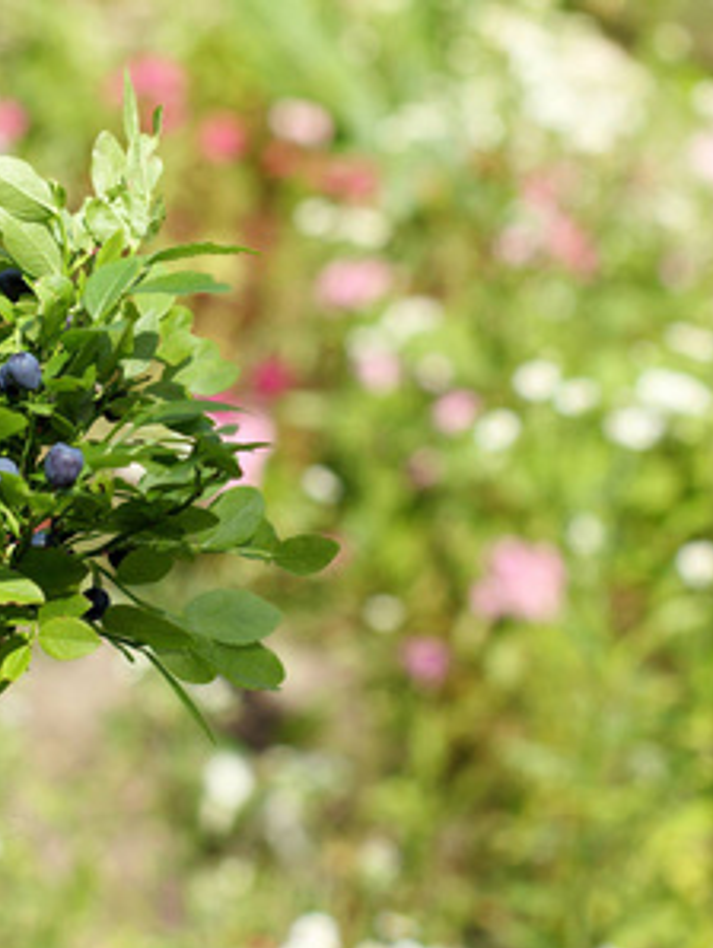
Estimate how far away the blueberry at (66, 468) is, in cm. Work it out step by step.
Opposite edges: (61, 442), (61, 489)
Physical size ≈ 2.8 cm
Size in the image = 489 - 442 = 47 px
Focal length ≈ 1330 px
Distance = focal length × physical size / size in the image = 1330 × 2.8 / 47 = 79.2 cm
